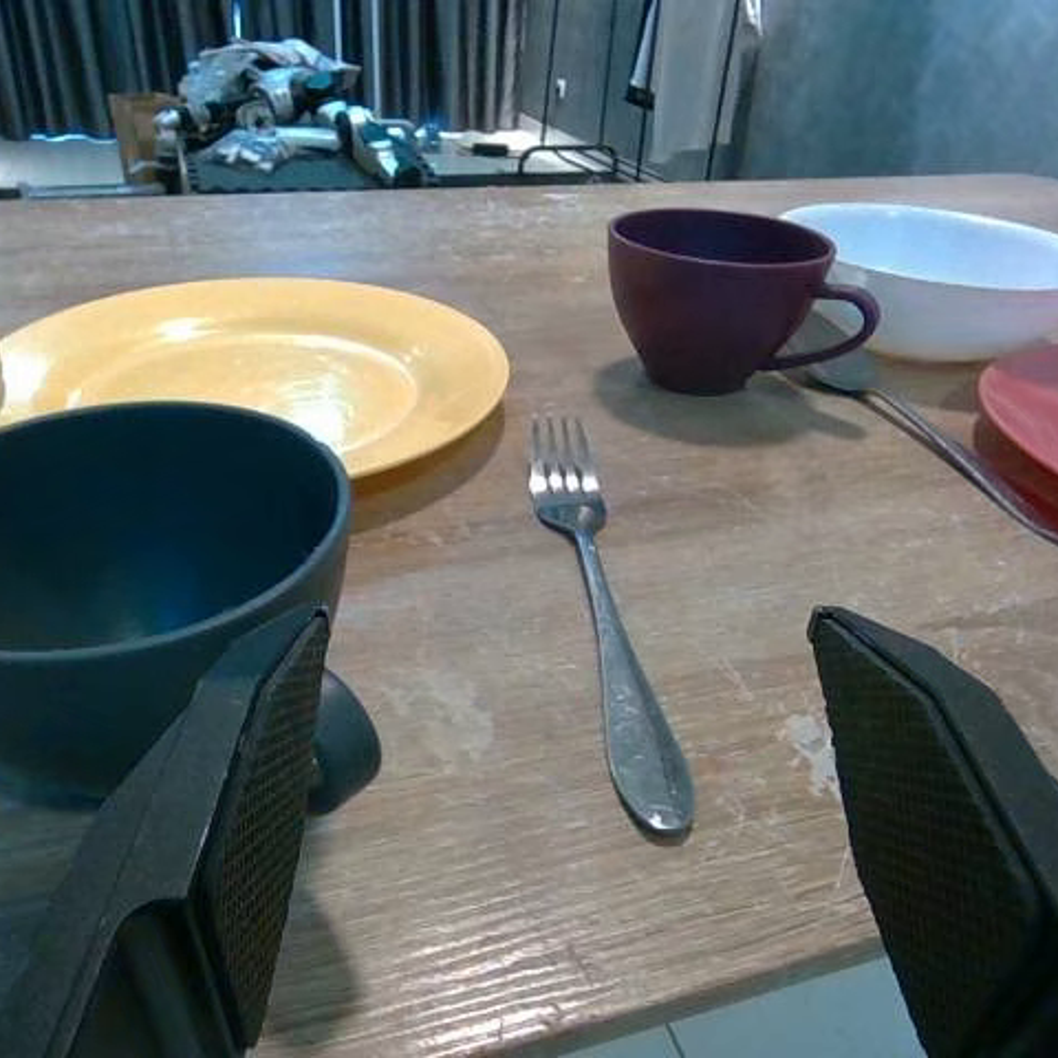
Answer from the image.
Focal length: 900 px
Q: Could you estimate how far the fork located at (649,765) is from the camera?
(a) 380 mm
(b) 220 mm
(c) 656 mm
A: b
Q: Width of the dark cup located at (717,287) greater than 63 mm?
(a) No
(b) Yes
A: b
